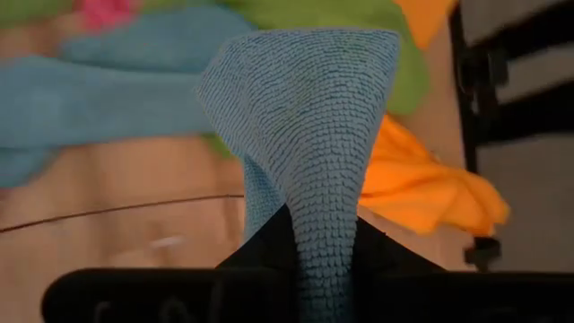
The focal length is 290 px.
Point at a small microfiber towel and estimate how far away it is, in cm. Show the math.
Position in the image: (421, 193)
Opposite edges: (406, 227), (447, 166)
Apparent size = √((447 - 406)² + (227 - 166)²) = 73 px
Actual size ≈ 9.1 cm
Depth = focal length · actual size / apparent size = 290 · 9.1 / 73 = 36.2 cm
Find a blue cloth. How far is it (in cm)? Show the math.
Position in the image: (112, 93)
Opposite edges: (105, 33), (134, 137)
Apparent size = √((134 - 105)² + (137 - 33)²) = 108 px
Actual size ≈ 9.8 cm
Depth = focal length · actual size / apparent size = 290 · 9.8 / 108 = 26.3 cm
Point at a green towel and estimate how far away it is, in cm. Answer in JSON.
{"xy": [273, 13], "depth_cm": 29.1}
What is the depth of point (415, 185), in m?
0.35
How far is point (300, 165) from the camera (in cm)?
8.7
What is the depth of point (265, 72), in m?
0.11
